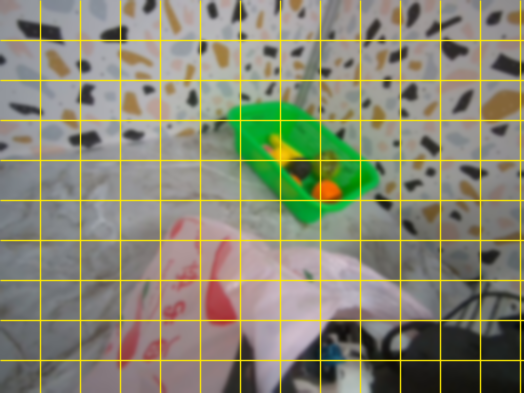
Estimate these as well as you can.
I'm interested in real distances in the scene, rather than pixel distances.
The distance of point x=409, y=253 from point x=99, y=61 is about 0.793 m.
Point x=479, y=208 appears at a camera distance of 0.524 m.
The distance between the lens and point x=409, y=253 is 0.542 m.
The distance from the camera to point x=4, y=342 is 0.261 m.
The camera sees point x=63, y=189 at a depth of 0.420 m.
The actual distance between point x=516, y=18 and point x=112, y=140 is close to 0.874 m.
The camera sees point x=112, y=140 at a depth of 0.550 m.
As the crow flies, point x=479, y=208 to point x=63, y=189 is 0.907 m.
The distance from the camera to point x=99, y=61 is 0.448 m.
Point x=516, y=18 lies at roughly 0.428 m from the camera.
